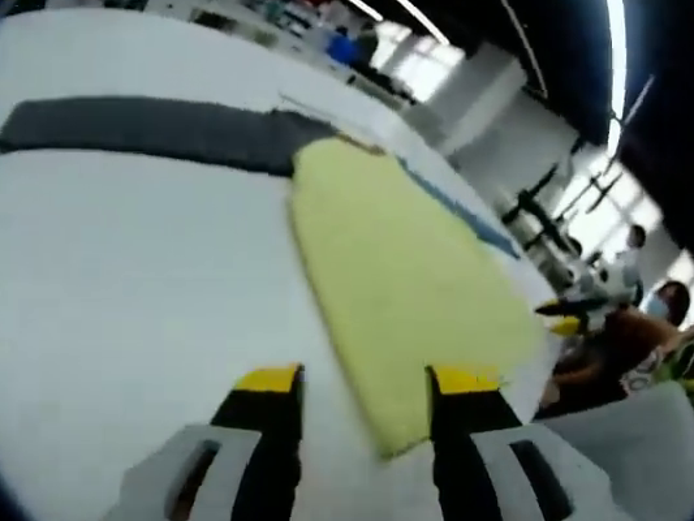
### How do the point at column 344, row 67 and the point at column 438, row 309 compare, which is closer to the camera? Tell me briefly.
Should be the point at column 438, row 309.

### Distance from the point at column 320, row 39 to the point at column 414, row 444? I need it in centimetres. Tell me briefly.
~304.6 centimeters

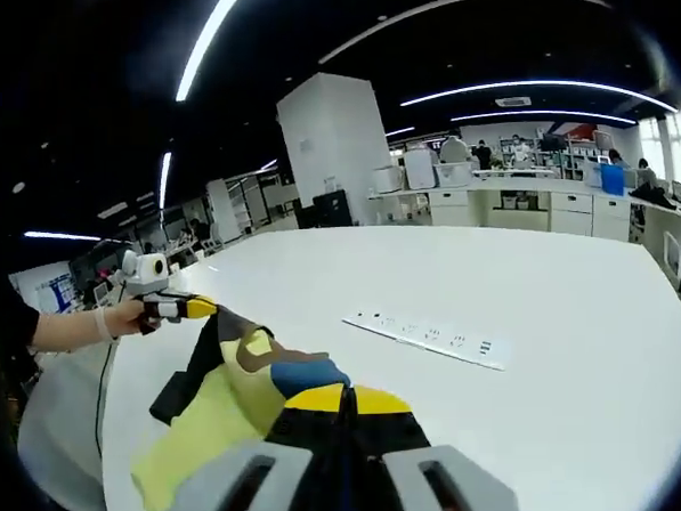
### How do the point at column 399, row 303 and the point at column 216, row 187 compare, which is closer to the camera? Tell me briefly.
Should be the point at column 399, row 303.

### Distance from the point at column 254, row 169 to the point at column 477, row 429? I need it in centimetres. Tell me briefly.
~645.5 centimeters

